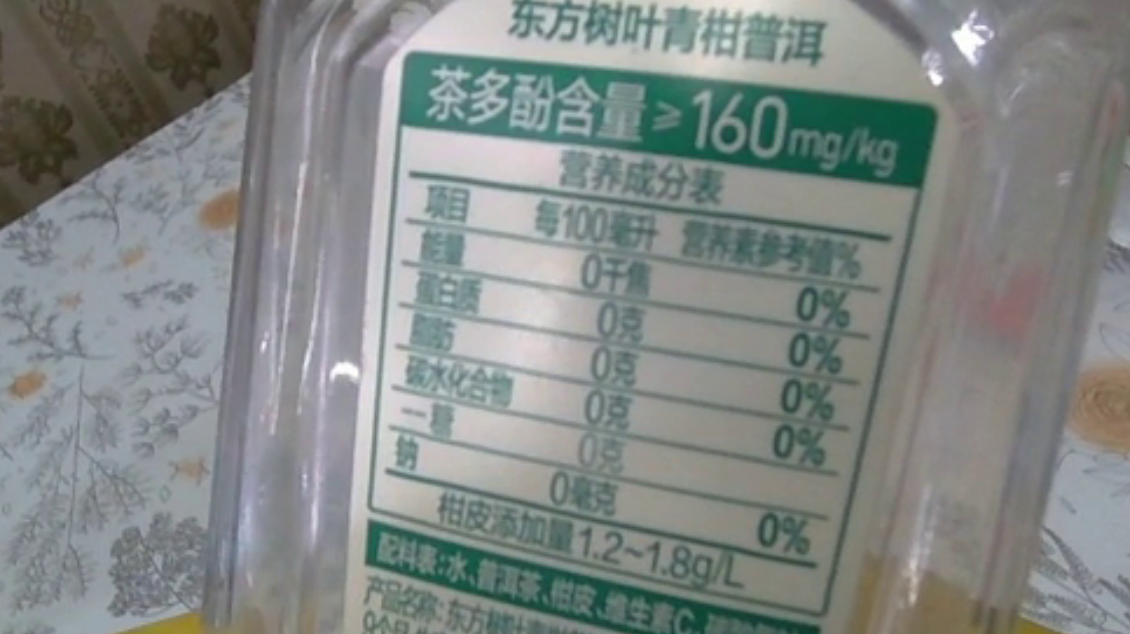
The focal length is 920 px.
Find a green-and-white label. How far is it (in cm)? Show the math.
Pixel: (660, 160)
Opposite edges: (364, 385), (892, 424)
Size in pixels = sqrt((892 - 364)^2 + (424 - 385)^2) = 529 px
Real size: about 3.1 cm
Depth = focal length * real size / size in pixels = 920 * 3.1 / 529 = 5.4 cm
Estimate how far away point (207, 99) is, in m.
0.790
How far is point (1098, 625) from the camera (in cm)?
30.9
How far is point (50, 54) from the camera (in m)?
0.689
